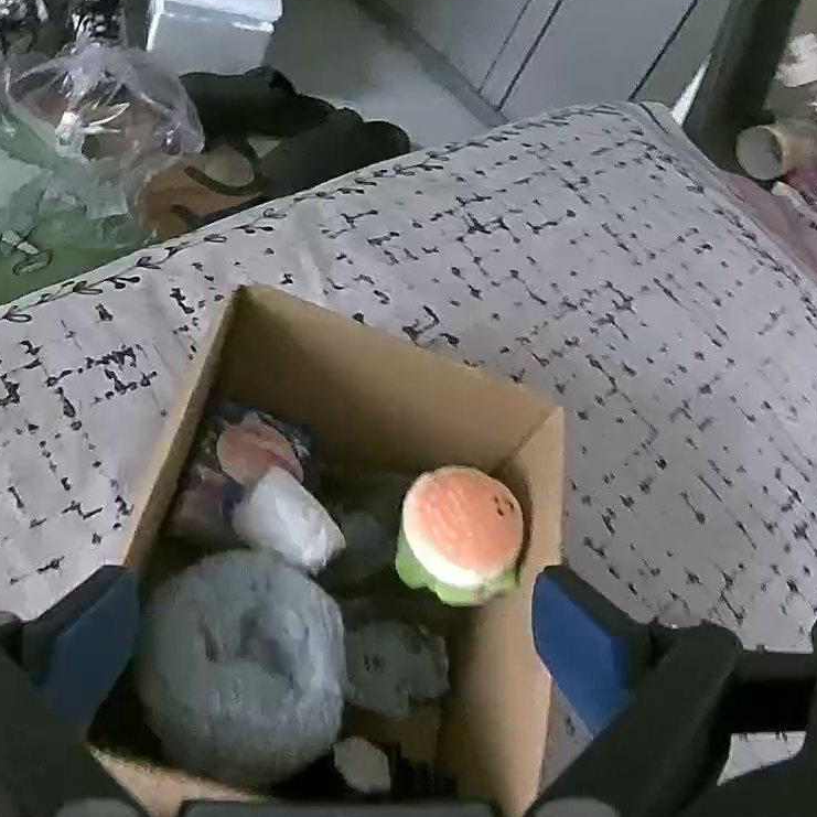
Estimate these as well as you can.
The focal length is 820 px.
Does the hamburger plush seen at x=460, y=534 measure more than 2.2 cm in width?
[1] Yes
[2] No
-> 1
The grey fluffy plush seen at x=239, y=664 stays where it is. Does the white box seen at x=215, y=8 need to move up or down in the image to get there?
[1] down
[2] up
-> 1
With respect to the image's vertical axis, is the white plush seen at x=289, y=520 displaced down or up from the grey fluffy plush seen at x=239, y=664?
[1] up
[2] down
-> 1
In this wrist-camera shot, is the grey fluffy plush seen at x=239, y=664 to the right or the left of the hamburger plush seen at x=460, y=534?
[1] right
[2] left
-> 2
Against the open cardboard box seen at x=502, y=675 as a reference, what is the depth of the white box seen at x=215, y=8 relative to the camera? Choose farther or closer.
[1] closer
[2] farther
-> 2
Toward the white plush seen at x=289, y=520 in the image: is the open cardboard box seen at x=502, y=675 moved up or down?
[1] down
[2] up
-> 2
